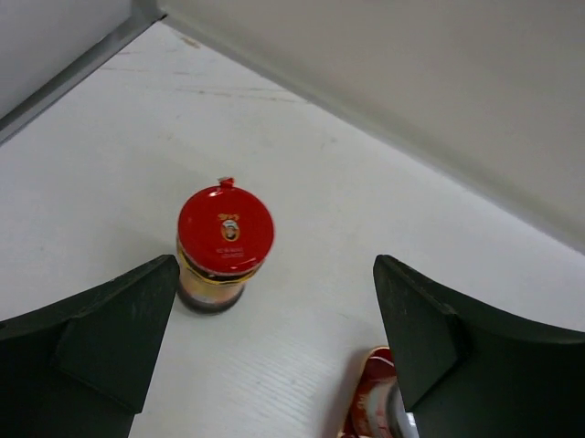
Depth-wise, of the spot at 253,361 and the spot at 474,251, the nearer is the spot at 253,361.
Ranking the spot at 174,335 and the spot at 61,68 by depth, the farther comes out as the spot at 61,68.
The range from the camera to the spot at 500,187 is 546 mm.
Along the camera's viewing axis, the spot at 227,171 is 422 mm out.
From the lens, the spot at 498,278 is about 467 mm away.
